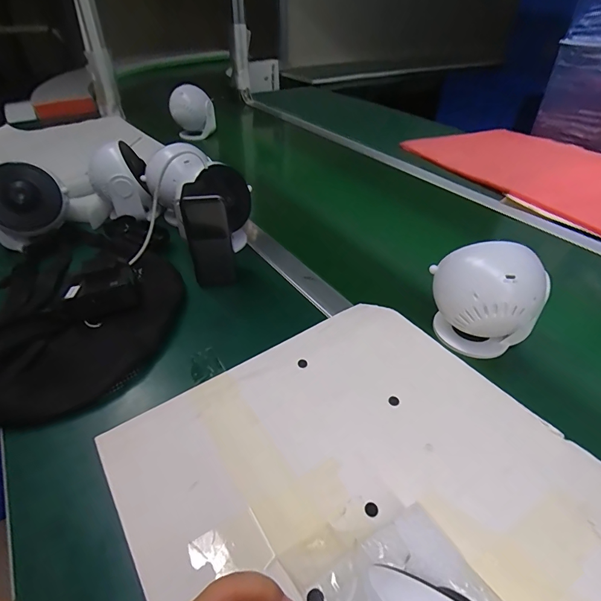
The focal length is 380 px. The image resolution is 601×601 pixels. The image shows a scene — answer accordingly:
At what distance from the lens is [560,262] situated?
1.042 metres

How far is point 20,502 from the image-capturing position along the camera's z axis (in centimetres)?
29.4

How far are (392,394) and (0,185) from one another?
0.586 metres

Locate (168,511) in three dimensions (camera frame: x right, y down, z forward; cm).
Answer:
(-10.3, 16.4, 29.6)

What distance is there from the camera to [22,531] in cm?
27.8

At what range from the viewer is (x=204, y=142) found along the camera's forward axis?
1054 mm

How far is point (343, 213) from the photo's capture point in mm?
2088

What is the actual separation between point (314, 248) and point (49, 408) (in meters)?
1.886

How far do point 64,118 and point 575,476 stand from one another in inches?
55.90

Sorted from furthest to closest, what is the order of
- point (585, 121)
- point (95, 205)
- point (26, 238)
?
point (585, 121) → point (95, 205) → point (26, 238)

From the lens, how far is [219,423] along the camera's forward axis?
358 millimetres

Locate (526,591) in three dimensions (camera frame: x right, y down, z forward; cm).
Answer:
(15.4, 19.8, 25.9)

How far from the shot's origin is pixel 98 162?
602 mm

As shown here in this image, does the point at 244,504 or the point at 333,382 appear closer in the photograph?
the point at 244,504

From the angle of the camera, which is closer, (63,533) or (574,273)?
(63,533)

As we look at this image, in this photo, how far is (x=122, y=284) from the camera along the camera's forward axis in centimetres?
45.3

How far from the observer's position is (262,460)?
32.9 centimetres

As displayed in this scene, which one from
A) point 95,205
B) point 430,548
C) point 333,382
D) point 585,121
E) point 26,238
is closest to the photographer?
point 430,548

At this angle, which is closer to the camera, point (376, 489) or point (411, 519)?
point (411, 519)

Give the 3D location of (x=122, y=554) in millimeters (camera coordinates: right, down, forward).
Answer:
(-127, 182, 273)

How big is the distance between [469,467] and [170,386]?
0.290 m

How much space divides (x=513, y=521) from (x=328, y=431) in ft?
0.520

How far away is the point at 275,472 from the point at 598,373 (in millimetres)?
1116
